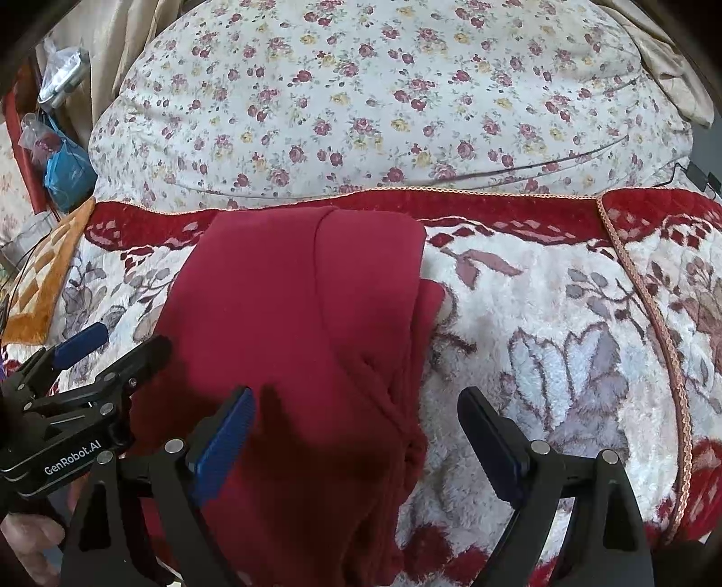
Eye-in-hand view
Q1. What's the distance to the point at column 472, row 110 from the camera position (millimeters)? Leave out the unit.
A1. 314

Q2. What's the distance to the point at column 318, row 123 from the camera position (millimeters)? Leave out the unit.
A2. 362

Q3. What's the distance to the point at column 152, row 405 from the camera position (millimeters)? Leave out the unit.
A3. 134

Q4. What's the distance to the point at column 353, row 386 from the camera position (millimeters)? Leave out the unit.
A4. 117

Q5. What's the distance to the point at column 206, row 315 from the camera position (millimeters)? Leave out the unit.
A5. 157

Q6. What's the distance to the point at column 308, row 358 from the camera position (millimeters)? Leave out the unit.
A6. 128

